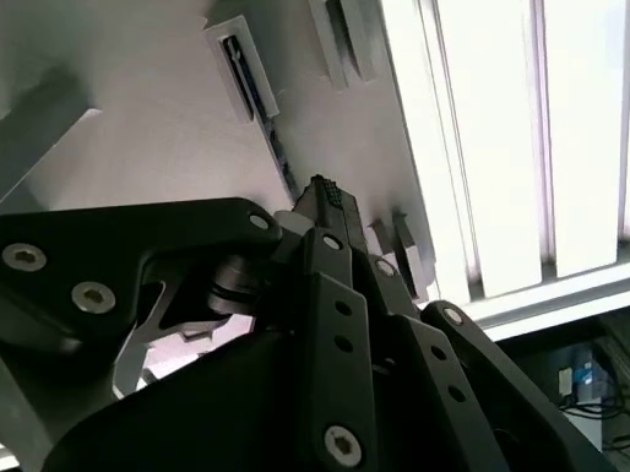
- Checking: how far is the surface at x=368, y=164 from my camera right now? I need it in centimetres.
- about 21.6 centimetres
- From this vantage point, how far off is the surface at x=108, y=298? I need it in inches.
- about 3.0 inches
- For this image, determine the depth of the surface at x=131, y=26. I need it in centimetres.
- about 17.6 centimetres
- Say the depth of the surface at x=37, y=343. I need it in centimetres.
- about 6.9 centimetres
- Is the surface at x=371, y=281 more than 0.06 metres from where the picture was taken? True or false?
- true
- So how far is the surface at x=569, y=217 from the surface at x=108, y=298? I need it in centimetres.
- about 23.6 centimetres
